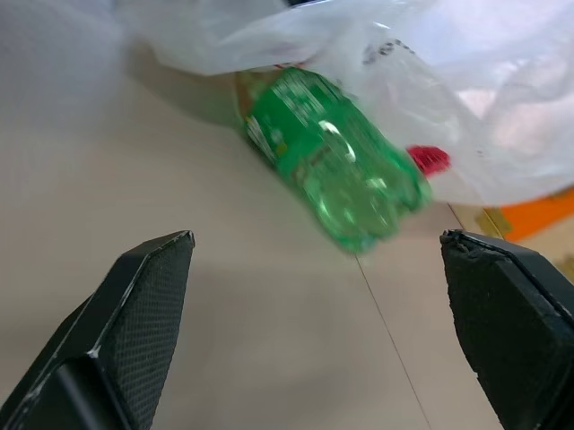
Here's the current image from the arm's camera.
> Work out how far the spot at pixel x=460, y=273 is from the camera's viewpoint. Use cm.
8.7 cm
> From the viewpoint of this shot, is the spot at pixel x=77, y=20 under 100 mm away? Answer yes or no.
No
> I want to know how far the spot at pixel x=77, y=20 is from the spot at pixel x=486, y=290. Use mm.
233 mm
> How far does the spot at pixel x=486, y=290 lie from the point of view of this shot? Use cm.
7.6 cm
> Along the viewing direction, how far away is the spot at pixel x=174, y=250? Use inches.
3.5 in
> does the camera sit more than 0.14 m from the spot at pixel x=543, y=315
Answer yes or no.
No
